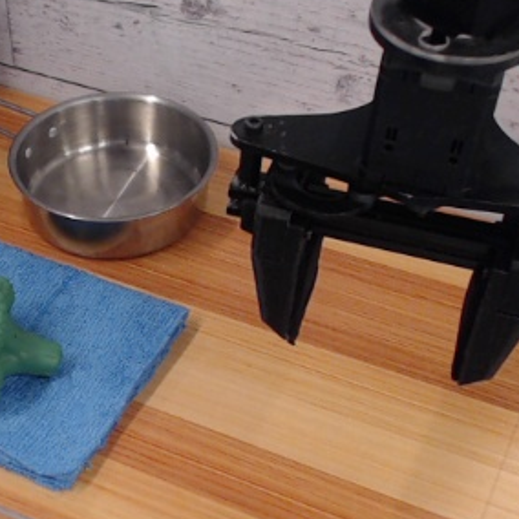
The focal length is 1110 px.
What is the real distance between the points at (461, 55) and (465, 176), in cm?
4.0
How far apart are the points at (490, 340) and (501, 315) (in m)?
0.011
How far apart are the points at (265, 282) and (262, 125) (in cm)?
4.6
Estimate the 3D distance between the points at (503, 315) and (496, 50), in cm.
8.0
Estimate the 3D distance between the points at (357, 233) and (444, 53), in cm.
7.1
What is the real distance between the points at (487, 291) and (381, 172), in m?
0.048
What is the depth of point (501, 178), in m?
0.290
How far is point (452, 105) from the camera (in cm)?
26.6
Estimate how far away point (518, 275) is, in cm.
29.0
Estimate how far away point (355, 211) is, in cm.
30.8
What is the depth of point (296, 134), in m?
0.302
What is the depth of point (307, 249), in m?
0.320
